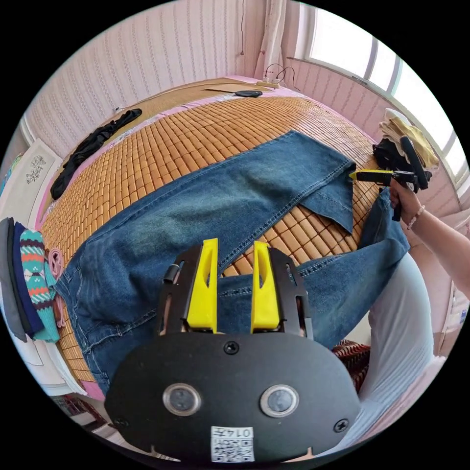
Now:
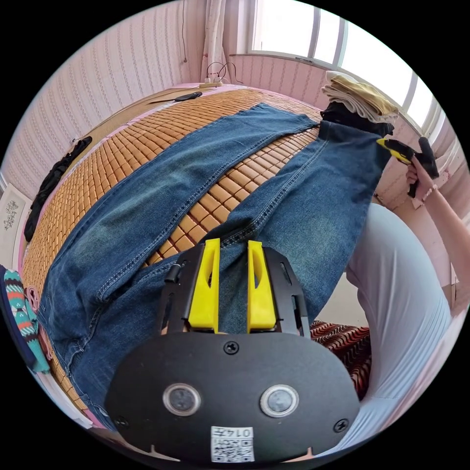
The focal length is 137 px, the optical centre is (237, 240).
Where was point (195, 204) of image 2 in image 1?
[270, 228]
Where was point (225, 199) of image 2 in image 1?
[296, 229]
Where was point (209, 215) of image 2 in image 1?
[282, 240]
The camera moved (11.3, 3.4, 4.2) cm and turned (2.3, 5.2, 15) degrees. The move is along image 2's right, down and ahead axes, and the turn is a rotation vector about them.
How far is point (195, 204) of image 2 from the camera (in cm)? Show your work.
Same point in image 1: (270, 228)
Lens distortion: small
With the camera's turn undone = (270, 228) rotated by (-2.3, -5.2, -15) degrees = (254, 227)
Disparity in x = 254 − 195 = 59 px
Pixels from centre = 254 − 237 = 17 px
Depth = (focal length × move right − pixels from centre × move ahead) ÷ disparity = (137 × 11.3 − 17 × 4.2) ÷ 59 = (1548.1 − 71.4) ÷ 59 = 1476.7 ÷ 59 = 25.0 cm
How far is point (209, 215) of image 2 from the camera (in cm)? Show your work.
Same point in image 1: (282, 240)
Lens distortion: small
With the camera's turn undone = (282, 240) rotated by (-2.3, -5.2, -15) degrees = (268, 236)
Disparity in x = 268 − 209 = 59 px
Pixels from centre = 268 − 237 = 31 px
Depth = (focal length × move right − pixels from centre × move ahead) ÷ disparity = (137 × 11.3 − 31 × 4.2) ÷ 59 = (1548.1 − 130.2) ÷ 59 = 1417.9 ÷ 59 = 24.0 cm
